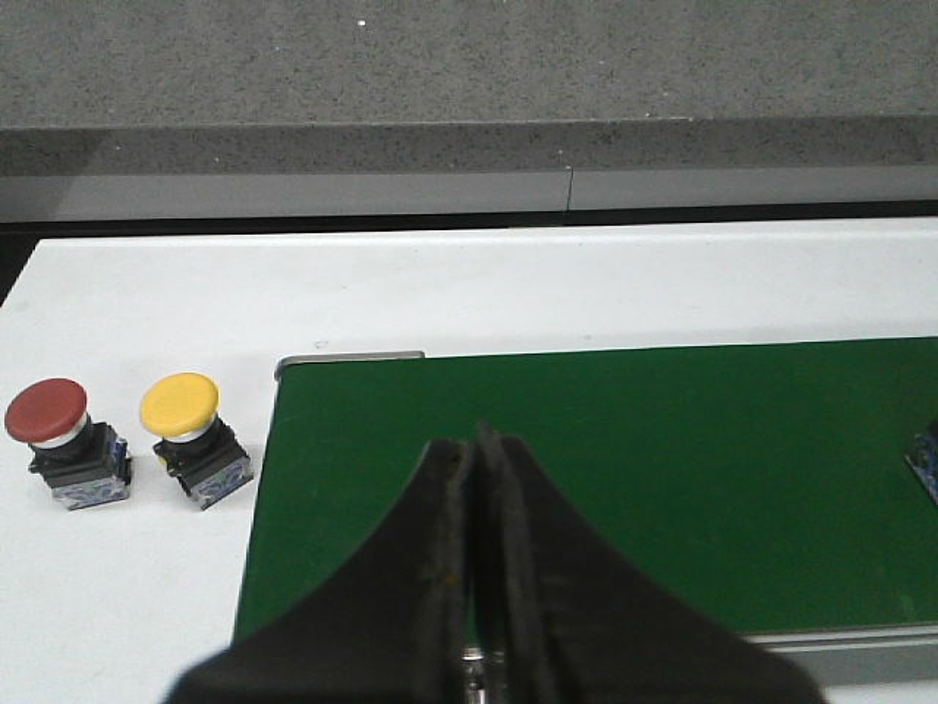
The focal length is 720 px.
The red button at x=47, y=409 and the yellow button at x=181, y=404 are 6.5 centimetres apart.
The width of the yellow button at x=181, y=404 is 3.7 centimetres.
